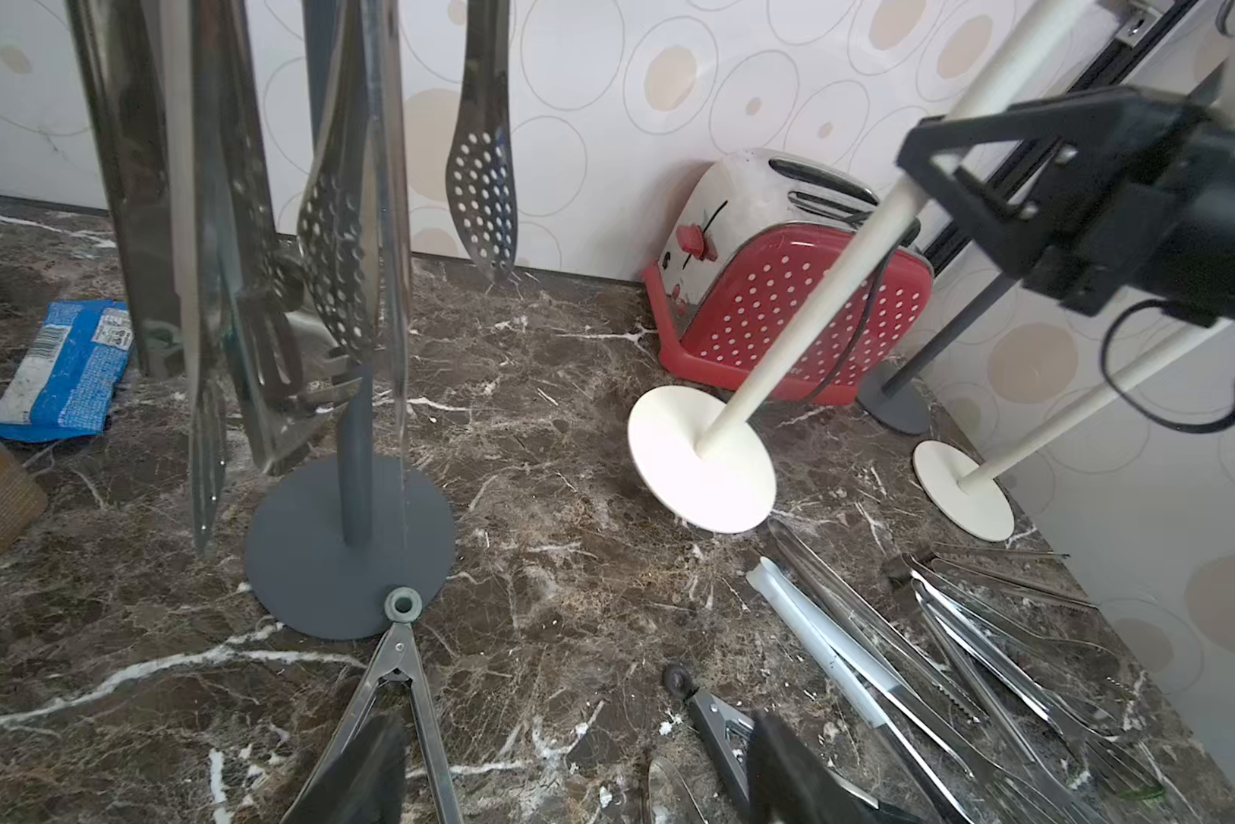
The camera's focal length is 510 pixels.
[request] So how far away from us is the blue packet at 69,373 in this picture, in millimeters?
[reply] In this image, the depth of the blue packet at 69,373 is roughly 359 mm.
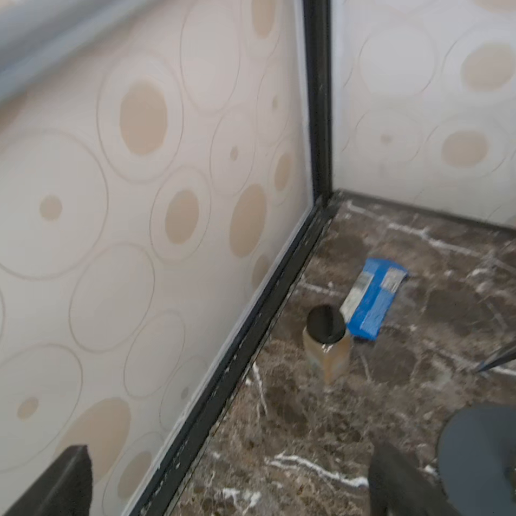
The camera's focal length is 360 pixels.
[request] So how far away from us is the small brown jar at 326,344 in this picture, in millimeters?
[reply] In this image, the depth of the small brown jar at 326,344 is roughly 400 mm.
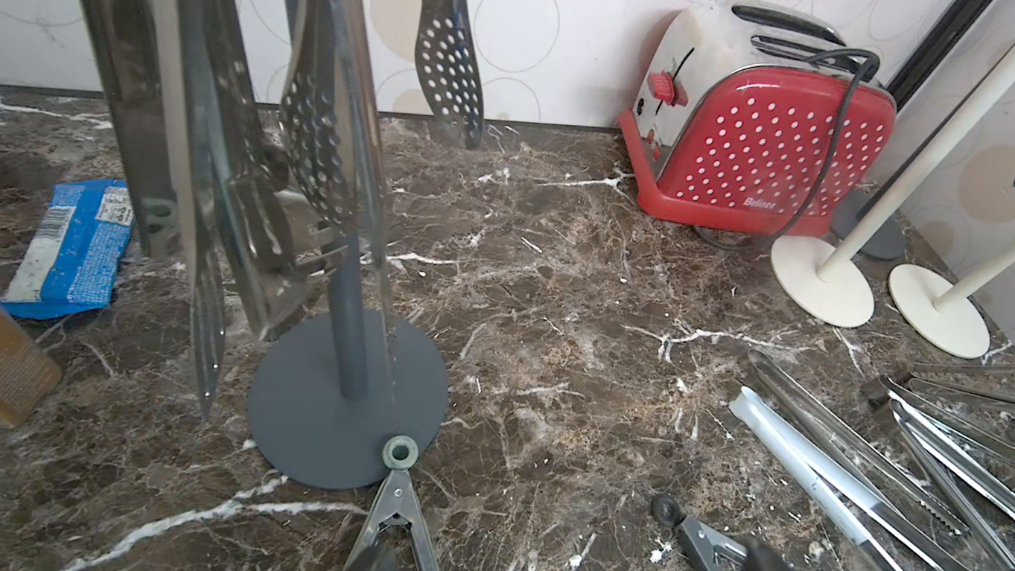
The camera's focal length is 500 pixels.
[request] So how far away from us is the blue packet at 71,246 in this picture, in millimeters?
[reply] In this image, the depth of the blue packet at 71,246 is roughly 373 mm.
